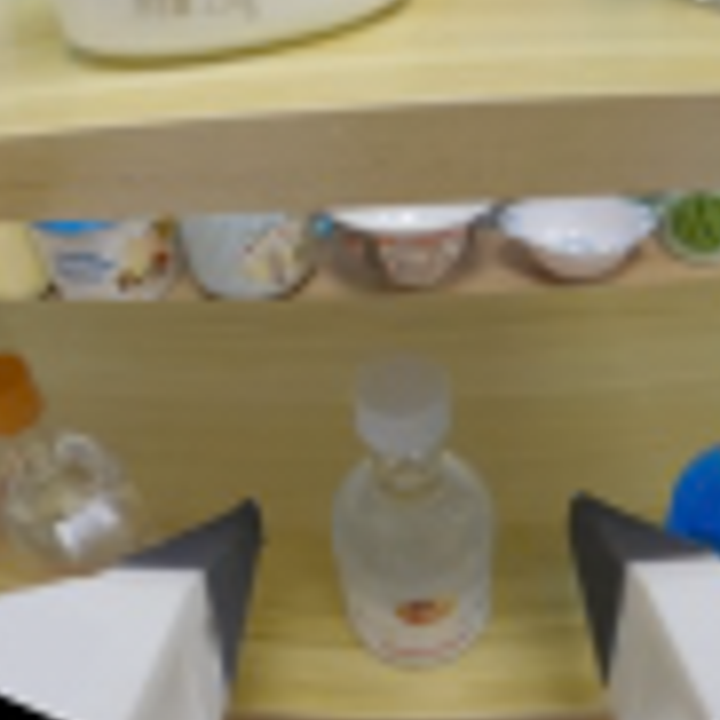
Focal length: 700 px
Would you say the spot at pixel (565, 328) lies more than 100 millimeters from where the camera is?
yes
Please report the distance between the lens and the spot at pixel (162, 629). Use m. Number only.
0.089
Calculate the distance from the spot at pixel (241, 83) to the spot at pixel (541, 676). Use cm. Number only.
17.5
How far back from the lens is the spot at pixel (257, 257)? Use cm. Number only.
54.6
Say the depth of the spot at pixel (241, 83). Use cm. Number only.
6.8
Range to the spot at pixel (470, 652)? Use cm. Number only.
18.7
